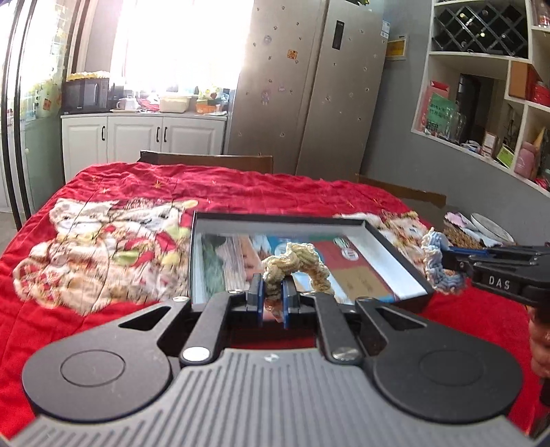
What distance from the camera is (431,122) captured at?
1.126 meters

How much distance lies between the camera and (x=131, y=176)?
1.747ft

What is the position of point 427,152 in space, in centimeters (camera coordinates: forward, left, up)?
(117.4, -84.4, 36.0)

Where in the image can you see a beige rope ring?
[295, 266]

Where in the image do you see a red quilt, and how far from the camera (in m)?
[240, 185], 0.610 m

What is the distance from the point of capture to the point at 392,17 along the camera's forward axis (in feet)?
4.128

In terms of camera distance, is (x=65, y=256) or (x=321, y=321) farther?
(x=65, y=256)

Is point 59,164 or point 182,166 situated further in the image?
point 59,164

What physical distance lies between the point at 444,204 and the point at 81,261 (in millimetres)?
1222

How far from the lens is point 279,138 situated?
148.5 cm

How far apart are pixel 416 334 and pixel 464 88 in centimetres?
178.7

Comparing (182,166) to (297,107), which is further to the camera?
(297,107)

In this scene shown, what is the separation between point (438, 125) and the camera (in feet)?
3.626

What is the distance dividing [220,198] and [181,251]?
0.668 ft

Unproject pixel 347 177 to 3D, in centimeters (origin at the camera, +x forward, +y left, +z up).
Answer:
(168.3, -51.1, 28.2)

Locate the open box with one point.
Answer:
[395, 254]

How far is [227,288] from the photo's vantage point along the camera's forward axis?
29.8 centimetres

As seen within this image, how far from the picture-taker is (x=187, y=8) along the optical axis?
1569 mm

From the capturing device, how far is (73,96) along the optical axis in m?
1.345

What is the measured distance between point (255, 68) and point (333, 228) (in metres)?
1.196
